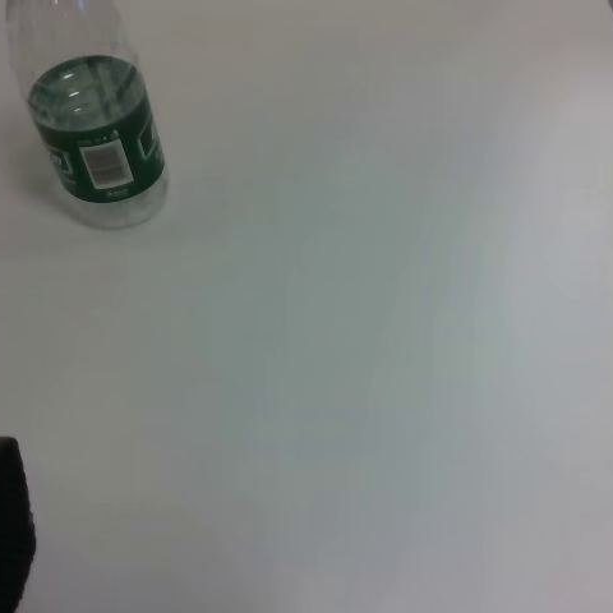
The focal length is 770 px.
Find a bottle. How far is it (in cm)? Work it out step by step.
Pixel: (74, 64)
Edges: (36, 125), (144, 87)
Span in pixels = sqrt((144 - 36)^2 + (125 - 87)^2) = 114 px
True span: about 5.7 cm
Depth = focal length * true span / span in pixels = 770 * 5.7 / 114 = 38.5 cm
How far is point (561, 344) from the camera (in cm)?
39.1
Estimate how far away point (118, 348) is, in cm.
39.3
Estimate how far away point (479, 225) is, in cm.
44.1
